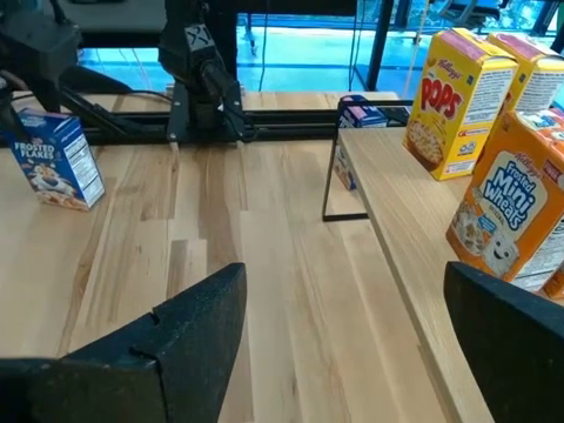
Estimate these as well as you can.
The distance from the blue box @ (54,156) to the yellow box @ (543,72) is 52.3 cm.
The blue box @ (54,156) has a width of 8.8 cm.
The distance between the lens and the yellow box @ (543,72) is 32.0 cm.
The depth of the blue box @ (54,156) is 45.0 cm.
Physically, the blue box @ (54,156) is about 12.9 cm in length.
